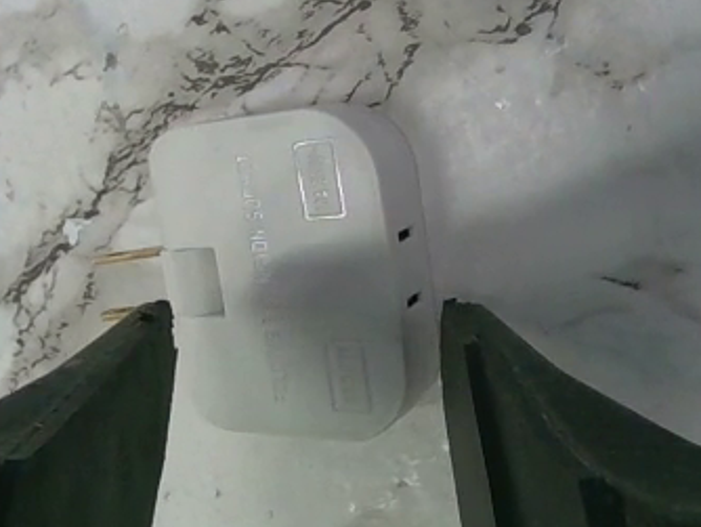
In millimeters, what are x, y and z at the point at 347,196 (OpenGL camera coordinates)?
(-1, 12, -149)

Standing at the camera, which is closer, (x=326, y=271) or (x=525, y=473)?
(x=525, y=473)

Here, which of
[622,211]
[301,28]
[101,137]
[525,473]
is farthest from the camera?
[101,137]

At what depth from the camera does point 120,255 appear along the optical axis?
0.200 m

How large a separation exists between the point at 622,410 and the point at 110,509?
0.065 metres

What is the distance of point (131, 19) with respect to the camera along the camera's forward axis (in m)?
0.183

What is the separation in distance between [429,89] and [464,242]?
1.18 inches

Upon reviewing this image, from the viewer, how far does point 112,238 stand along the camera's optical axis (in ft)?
0.658

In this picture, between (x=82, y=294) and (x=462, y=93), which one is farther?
(x=82, y=294)

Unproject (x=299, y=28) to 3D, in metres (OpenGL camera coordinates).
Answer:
(-0.010, 0.047, -0.163)

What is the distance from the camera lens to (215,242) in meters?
0.165

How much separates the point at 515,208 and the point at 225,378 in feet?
0.228

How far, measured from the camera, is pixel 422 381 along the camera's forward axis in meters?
0.162

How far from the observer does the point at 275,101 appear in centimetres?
17.0

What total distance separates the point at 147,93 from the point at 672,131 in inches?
4.43

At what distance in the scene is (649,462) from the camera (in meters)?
0.078

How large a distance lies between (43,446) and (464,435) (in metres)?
0.062

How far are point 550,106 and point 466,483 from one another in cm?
6.6

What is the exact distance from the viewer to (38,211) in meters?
0.210

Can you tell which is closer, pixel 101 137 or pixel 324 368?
pixel 324 368

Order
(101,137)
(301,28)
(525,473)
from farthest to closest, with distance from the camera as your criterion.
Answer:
(101,137), (301,28), (525,473)

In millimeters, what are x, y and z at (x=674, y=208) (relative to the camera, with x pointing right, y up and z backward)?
(55, 9, -139)

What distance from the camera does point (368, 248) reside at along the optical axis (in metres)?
0.150
